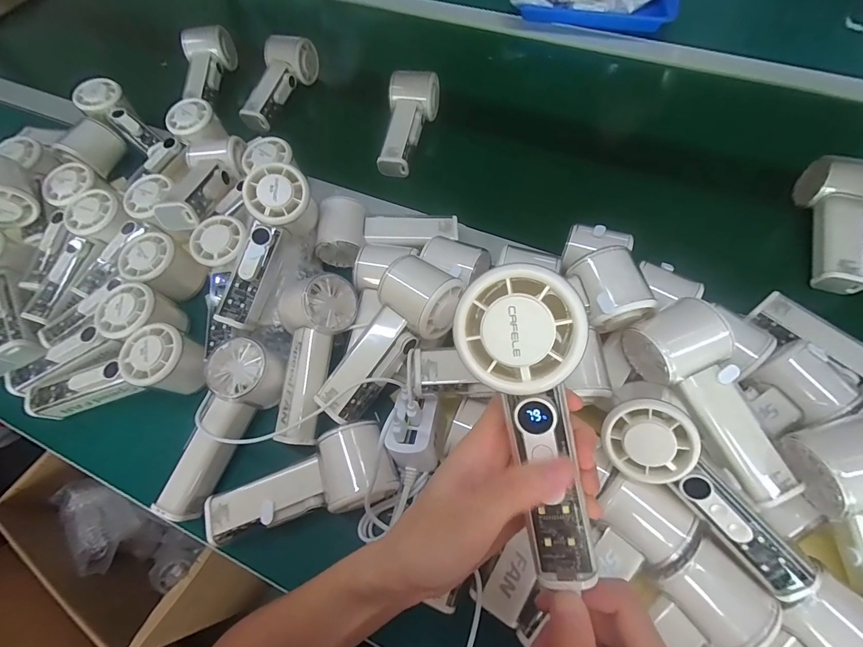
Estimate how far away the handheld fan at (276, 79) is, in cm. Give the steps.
Edge pixels: (299, 37), (263, 133)
Real size ≈ 14.7 cm
Size in pixels = √((299 - 263)² + (133 - 37)²) = 103 px
Focal length ≈ 390 px
Distance from the camera = focal length × real size / size in pixels = 390 × 14.7 / 103 = 55.7 cm
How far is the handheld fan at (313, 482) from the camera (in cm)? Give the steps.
Edge pixels: (204, 512), (388, 454)
Real size ≈ 15.3 cm
Size in pixels = √((388 - 204)² + (512 - 454)²) = 193 px
Distance from the camera = focal length × real size / size in pixels = 390 × 15.3 / 193 = 30.9 cm
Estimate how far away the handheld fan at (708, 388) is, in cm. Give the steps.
Edge pixels: (659, 310), (771, 507)
Real size ≈ 17.4 cm
Size in pixels = √((771 - 659)² + (507 - 310)²) = 227 px
Distance from the camera = focal length × real size / size in pixels = 390 × 17.4 / 227 = 29.9 cm
